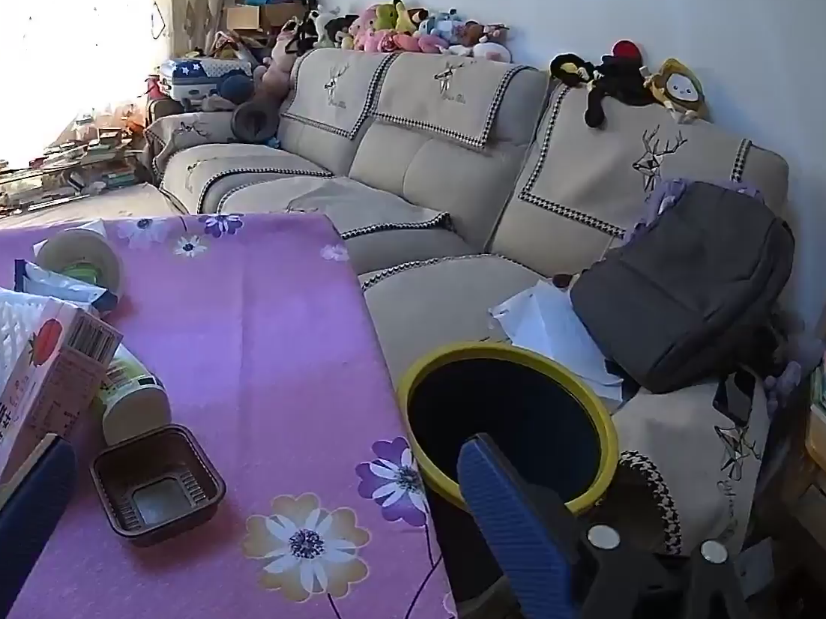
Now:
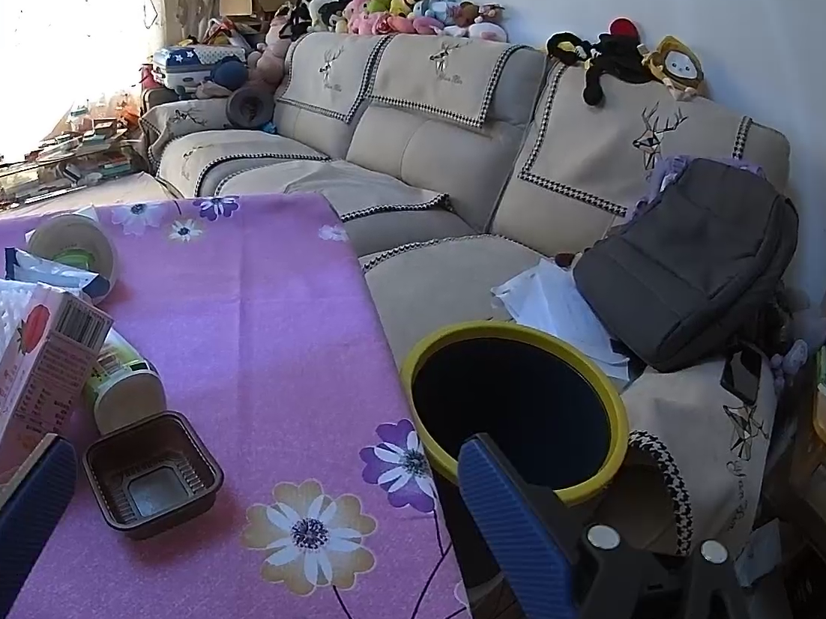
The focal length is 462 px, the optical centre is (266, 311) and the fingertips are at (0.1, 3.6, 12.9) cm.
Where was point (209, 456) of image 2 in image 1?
[211, 468]
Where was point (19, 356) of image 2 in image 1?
[30, 367]
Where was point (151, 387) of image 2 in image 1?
[158, 401]
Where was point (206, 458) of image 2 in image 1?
[209, 469]
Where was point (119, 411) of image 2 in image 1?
[126, 423]
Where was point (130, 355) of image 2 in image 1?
[137, 370]
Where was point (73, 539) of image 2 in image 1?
[76, 544]
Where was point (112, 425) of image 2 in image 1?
[118, 436]
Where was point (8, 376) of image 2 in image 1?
[19, 386]
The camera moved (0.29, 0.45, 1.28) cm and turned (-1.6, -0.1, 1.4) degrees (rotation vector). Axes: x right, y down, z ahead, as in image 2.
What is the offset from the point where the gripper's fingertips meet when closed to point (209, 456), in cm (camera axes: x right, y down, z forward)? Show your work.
In image 1: (211, 468)
Lens distortion: small
Corrected for the turn = (211, 468) rotated by (1.6, 0.1, -1.4) degrees = (216, 455)
Disparity in x = 216 - 209 = 7 px, too small to triangulate
Depth by eye ≈ 25.0 cm
Right of the camera ≈ -3.2 cm
Down from the camera ≈ 8.2 cm
Offset = (right, down, depth) - fingertips = (-3.2, 8.2, 25.0) - (0.1, 3.6, 12.9) = (-3.3, 4.6, 12.1) cm
If I closed now, would that point be between the fingertips? no
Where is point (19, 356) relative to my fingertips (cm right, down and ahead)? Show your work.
In image 1: (30, 367)
Lens distortion: too large to triangulate
Depth by eye ≈ 25.2 cm
Right of the camera ≈ -15.1 cm
Down from the camera ≈ 2.8 cm
Offset = (right, down, depth) - fingertips = (-15.1, 2.8, 25.2) - (0.1, 3.6, 12.9) = (-15.2, -0.8, 12.3) cm
If I closed now, would that point be between the fingertips? no
